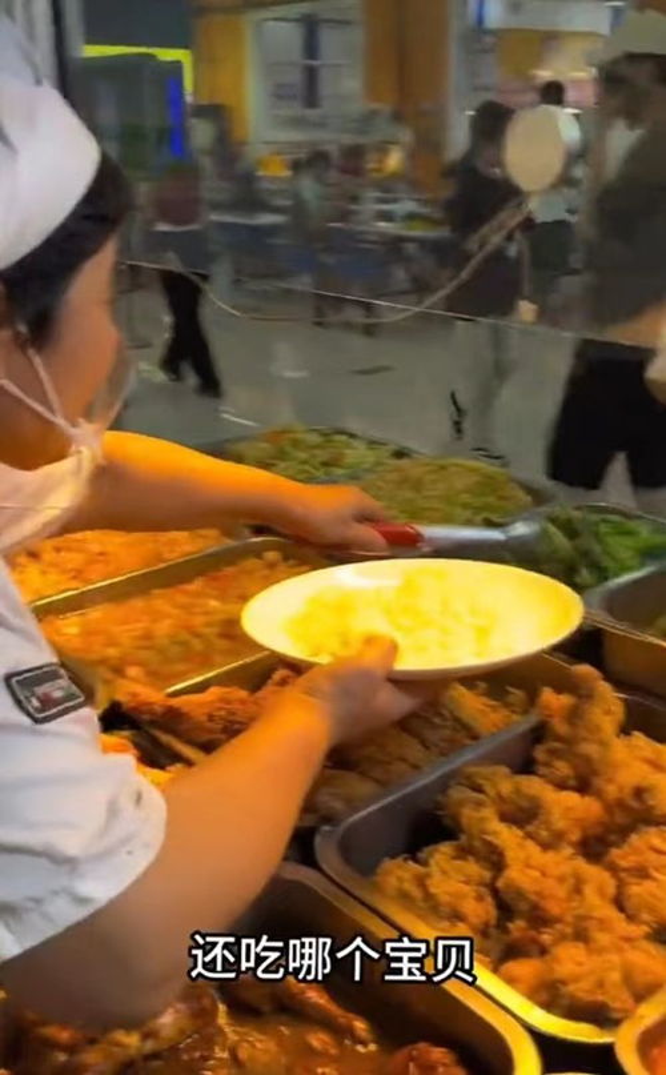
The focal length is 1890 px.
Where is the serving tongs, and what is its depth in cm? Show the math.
Pixel: (460, 536)
Opposite edges: (373, 529), (541, 533)
Apparent size = √((541 − 373)² + (533 − 529)²) = 168 px
True size ≈ 14.1 cm
Depth = focal length × true size ÷ apparent size = 1890 × 14.1 ÷ 168 = 158.6 cm
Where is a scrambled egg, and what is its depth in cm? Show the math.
Pixel: (410, 622)
Opposite edges: (293, 620), (533, 628)
Apparent size = √((533 − 293)² + (628 − 620)²) = 240 px
True size ≈ 17.7 cm
Depth = focal length × true size ÷ apparent size = 1890 × 17.7 ÷ 240 = 139.4 cm
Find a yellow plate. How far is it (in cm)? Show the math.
Pixel: (437, 618)
Opposite edges: (243, 613), (581, 613)
Apparent size = 581 − 243 = 338 px
True size ≈ 25.3 cm
Depth = focal length × true size ÷ apparent size = 1890 × 25.3 ÷ 338 = 141.5 cm
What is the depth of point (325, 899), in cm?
122.6
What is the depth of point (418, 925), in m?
1.21
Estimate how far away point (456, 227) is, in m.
1.58
